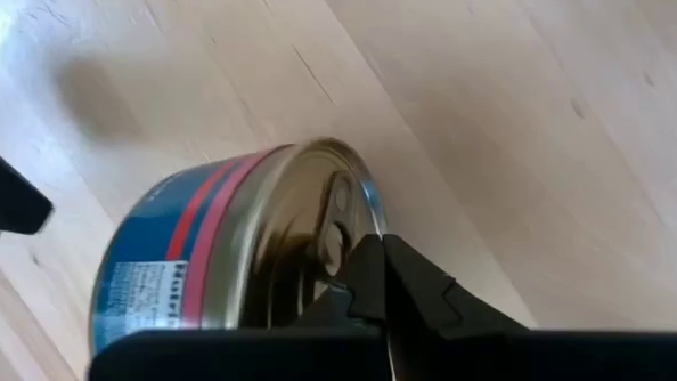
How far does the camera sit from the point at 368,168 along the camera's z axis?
0.439ft

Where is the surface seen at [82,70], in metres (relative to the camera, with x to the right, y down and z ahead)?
(-0.113, -0.053, 0.164)

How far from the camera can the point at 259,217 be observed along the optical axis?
81 millimetres

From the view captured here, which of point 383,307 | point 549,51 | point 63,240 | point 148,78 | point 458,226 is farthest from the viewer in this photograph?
point 63,240

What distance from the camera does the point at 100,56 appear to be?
15.9 cm

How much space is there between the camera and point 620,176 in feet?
0.36

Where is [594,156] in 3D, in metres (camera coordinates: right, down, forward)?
(0.078, -0.010, 0.111)

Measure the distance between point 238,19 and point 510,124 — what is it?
4.01 inches

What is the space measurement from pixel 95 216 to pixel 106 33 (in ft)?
0.28

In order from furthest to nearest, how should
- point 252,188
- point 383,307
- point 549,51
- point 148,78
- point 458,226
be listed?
point 148,78
point 458,226
point 549,51
point 252,188
point 383,307

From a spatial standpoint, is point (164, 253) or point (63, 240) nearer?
point (164, 253)

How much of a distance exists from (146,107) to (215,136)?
0.116ft

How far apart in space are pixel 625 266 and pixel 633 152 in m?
0.04

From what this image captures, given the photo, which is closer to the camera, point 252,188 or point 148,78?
point 252,188

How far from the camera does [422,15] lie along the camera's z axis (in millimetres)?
117

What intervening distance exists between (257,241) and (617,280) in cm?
11.4

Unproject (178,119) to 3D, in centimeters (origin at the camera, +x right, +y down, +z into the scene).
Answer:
(-6.6, -2.9, 15.4)

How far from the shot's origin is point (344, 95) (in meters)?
0.13

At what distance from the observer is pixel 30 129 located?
0.603 feet

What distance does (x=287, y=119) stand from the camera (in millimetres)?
139

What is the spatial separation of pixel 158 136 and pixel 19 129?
8.6 cm

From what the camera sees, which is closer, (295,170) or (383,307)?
(383,307)

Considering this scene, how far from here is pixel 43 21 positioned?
0.541ft
